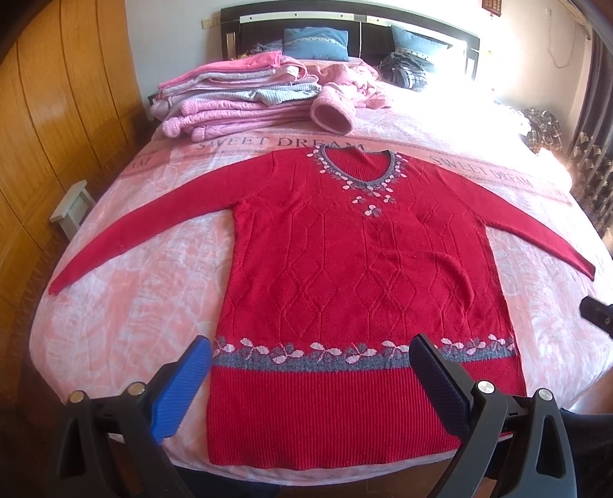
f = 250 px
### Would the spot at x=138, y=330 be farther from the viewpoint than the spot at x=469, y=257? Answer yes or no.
no

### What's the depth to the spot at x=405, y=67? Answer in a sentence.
It's about 1.054 metres away.

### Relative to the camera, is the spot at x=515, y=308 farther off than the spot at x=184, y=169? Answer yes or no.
no

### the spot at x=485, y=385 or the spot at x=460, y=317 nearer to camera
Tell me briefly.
The spot at x=485, y=385, it seems.

